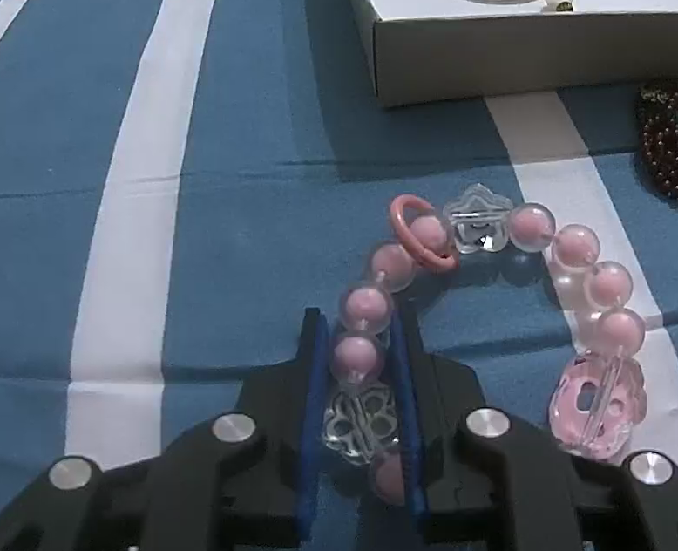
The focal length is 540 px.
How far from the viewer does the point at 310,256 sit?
0.475 feet

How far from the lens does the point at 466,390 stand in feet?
0.300

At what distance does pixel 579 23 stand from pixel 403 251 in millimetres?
93

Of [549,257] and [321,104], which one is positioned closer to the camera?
[549,257]

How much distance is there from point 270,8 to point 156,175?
0.329 feet

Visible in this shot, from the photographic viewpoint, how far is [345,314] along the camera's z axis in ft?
0.418

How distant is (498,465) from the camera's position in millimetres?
72

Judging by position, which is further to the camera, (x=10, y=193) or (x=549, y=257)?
(x=10, y=193)

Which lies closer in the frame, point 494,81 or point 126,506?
point 126,506

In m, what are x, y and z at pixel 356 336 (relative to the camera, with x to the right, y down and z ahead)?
(0.004, 0.014, 0.123)

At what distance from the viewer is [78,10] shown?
233 mm

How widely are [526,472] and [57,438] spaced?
0.371 ft

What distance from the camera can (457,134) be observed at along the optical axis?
16.3 centimetres

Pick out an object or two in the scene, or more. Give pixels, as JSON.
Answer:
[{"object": "pink bead bracelet", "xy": [598, 289]}]

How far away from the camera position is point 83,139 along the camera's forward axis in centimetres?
17.8

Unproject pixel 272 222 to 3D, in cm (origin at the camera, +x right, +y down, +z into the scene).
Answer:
(-1.9, -1.5, 15.2)

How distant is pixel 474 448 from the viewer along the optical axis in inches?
2.97

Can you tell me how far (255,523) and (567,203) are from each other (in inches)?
4.84
